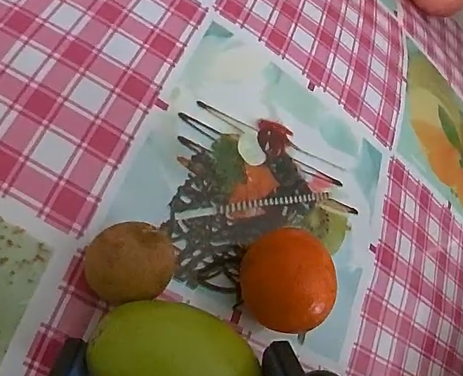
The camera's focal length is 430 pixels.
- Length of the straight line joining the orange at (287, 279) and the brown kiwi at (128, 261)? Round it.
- 0.05 m
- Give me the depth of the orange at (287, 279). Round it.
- 0.13 m
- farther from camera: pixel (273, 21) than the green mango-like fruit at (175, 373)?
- yes
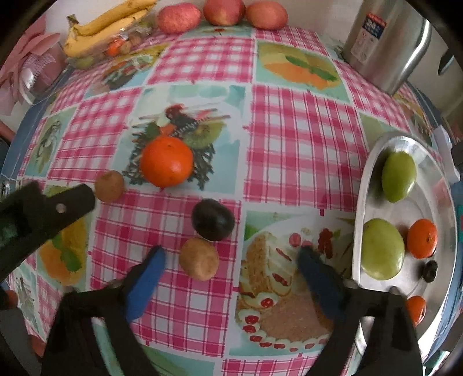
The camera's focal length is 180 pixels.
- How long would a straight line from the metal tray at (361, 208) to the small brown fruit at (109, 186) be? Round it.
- 0.17 m
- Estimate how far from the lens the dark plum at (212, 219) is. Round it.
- 0.10 m
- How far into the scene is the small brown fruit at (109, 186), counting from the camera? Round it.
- 0.11 m
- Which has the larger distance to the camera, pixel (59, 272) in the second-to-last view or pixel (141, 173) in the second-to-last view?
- pixel (141, 173) in the second-to-last view
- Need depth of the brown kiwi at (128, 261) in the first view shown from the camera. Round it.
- 0.12 m
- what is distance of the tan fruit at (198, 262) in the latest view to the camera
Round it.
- 0.09 m
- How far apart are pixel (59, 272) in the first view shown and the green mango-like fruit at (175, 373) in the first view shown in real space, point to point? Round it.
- 0.05 m
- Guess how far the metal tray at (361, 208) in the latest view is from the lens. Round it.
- 0.09 m
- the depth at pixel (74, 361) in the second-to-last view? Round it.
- 0.09 m
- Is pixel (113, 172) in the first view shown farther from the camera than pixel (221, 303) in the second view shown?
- yes
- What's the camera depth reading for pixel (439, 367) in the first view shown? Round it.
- 0.21 m
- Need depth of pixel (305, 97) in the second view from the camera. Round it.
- 0.15 m
